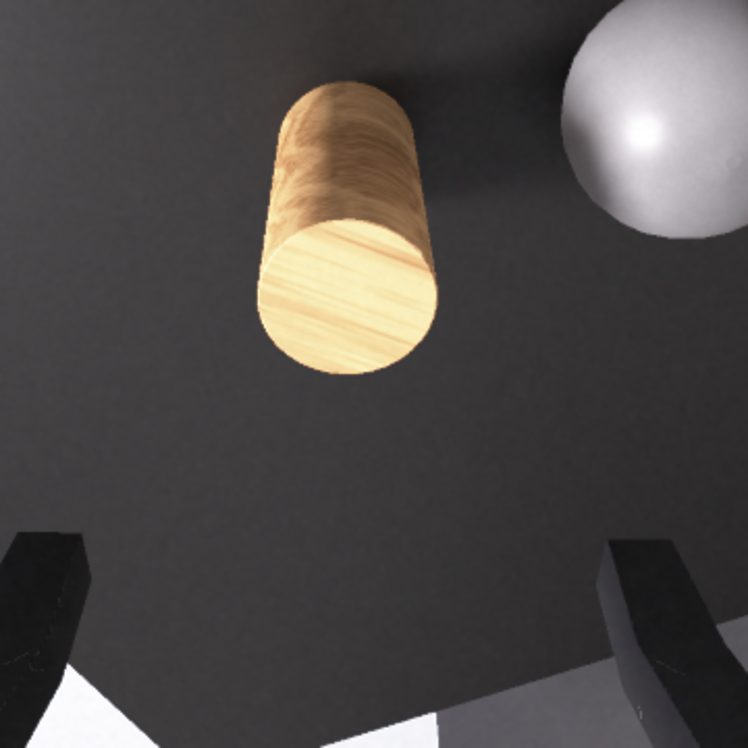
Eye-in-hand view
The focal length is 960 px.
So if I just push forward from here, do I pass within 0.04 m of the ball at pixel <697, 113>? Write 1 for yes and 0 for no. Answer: 0
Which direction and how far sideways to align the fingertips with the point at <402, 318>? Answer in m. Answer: Right 0.011 m.
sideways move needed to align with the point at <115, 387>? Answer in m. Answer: Left 0.068 m.
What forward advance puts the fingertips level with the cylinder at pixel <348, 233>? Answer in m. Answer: 0.057 m.
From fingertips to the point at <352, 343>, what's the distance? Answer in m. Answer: 0.057 m.
